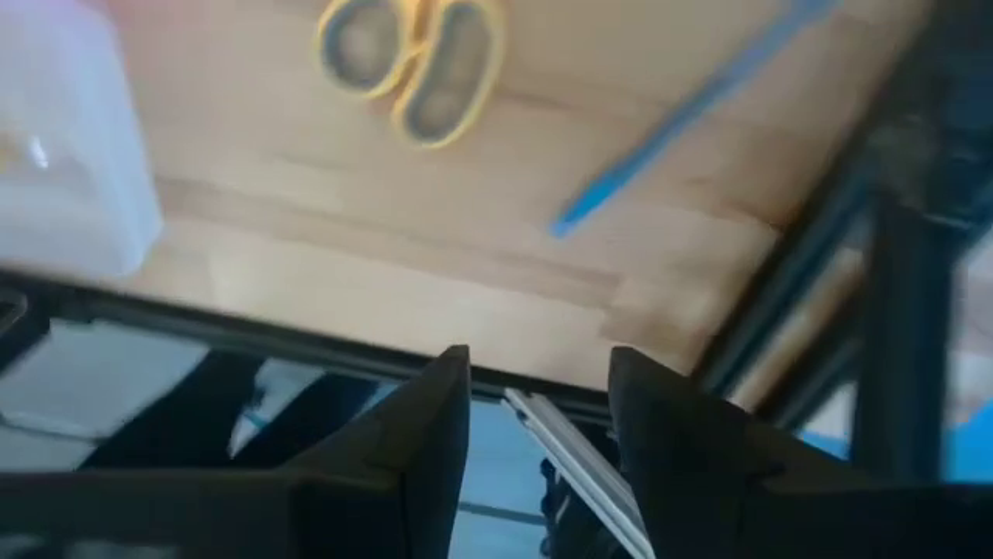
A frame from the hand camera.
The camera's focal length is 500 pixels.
Q: Which side of the blue pen at pixel x=792, y=25 needs a block so the scissors at pixel x=419, y=38 can't slide sideways into it, right or left, from the camera's view?
1) left 2) right
A: 1) left
Q: Which side of the blue pen at pixel x=792, y=25 is the inner side, facing the scissors at pixel x=419, y=38, in the image, right or left?
1) right 2) left
A: 2) left
